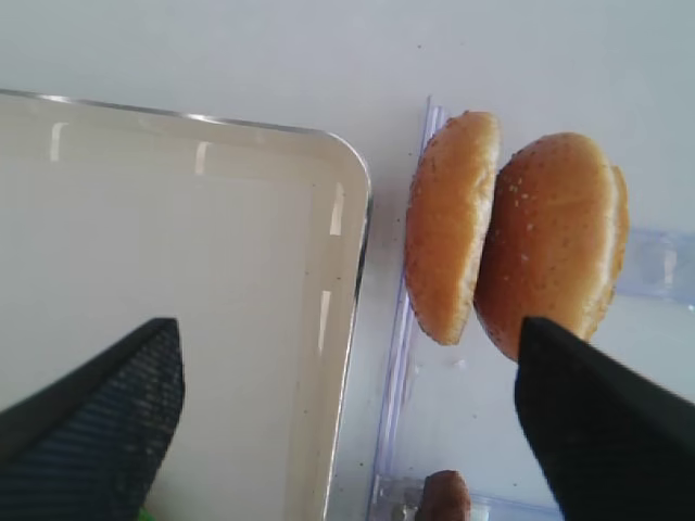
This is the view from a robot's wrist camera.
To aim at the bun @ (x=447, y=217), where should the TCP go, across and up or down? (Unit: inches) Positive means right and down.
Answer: (1.3, -0.5)
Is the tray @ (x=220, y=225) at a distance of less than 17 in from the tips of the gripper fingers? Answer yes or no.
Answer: Yes.
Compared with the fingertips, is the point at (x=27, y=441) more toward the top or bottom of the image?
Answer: Bottom.
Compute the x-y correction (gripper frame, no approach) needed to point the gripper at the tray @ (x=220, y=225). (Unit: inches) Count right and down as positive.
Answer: (-2.6, 1.0)
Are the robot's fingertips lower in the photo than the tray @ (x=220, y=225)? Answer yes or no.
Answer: Yes.
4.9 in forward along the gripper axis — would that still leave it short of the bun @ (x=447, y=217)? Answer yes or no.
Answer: No.
